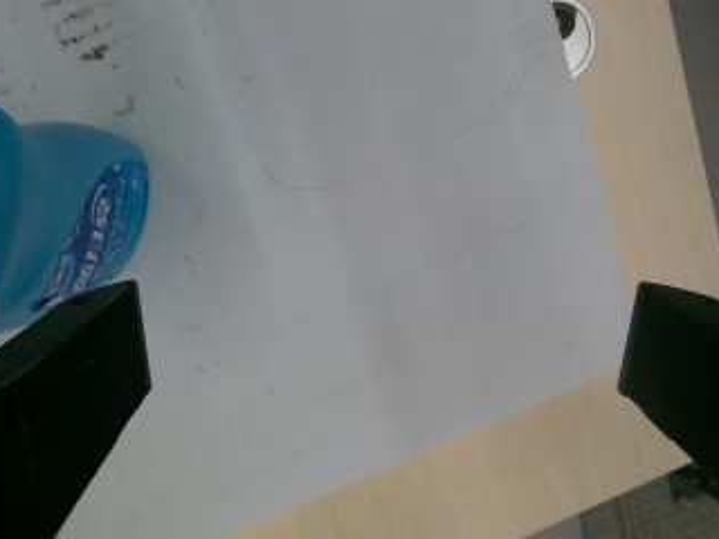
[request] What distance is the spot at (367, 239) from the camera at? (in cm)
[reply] approximately 31.1 centimeters
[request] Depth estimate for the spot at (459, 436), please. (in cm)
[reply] approximately 34.7 centimeters
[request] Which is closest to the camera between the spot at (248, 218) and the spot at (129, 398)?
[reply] the spot at (129, 398)
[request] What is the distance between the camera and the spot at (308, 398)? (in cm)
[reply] approximately 32.2 centimeters
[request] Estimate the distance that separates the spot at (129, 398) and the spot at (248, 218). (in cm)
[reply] approximately 21.8 centimeters
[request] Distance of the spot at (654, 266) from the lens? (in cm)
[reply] approximately 36.3 centimeters
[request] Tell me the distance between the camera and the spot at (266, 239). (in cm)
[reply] approximately 30.0 centimeters
